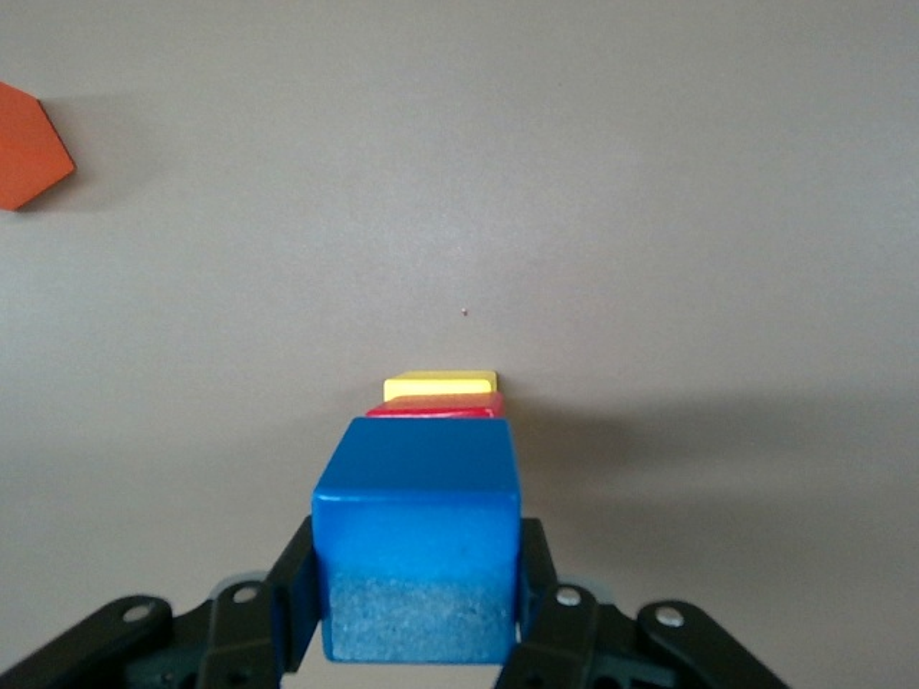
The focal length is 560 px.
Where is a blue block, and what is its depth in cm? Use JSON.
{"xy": [417, 495], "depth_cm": 13.5}
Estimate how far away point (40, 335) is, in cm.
33.4
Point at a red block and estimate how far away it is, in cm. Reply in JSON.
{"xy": [483, 405], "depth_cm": 22.8}
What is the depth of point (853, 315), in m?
0.277
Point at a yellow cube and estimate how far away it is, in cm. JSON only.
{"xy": [417, 381], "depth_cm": 26.8}
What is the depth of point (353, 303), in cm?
30.8
